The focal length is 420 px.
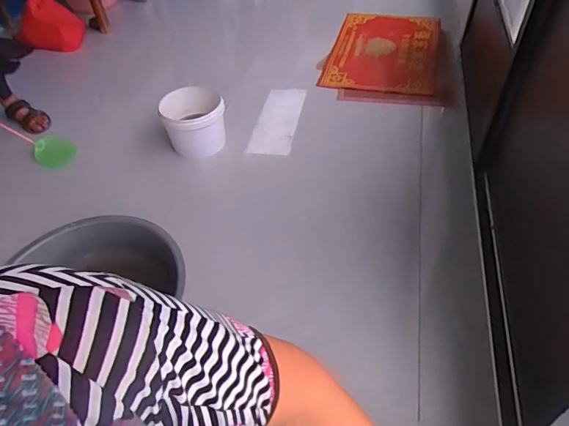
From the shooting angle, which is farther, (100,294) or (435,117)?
(435,117)

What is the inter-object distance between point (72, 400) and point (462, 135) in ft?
5.31

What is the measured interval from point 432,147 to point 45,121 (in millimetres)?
1593

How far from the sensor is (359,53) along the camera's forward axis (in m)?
2.00

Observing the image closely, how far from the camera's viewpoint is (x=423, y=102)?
1687 millimetres

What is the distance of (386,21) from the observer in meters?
2.14

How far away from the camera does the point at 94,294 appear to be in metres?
0.22

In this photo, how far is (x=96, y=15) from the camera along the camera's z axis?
2.48m

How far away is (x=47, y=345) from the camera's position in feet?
0.62

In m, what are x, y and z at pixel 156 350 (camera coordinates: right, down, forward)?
(-0.070, 0.075, 0.233)

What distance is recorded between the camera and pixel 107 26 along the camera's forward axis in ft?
8.09

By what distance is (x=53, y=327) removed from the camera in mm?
193

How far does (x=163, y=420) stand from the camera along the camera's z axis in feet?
0.79

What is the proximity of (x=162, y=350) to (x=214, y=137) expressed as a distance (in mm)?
1313

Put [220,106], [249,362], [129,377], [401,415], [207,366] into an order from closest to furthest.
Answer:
[129,377]
[207,366]
[249,362]
[401,415]
[220,106]

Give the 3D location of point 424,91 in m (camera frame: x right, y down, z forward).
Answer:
(0.583, -0.504, 1.762)

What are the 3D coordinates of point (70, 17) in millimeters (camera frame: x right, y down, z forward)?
(-1115, -1016, 2205)

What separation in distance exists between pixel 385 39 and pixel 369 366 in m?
1.58

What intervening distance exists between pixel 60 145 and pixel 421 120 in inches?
54.55

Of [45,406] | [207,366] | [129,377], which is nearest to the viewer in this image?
[45,406]

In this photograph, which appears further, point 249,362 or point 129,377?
point 249,362

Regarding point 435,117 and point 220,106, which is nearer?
point 220,106

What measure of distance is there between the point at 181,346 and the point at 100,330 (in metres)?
0.05
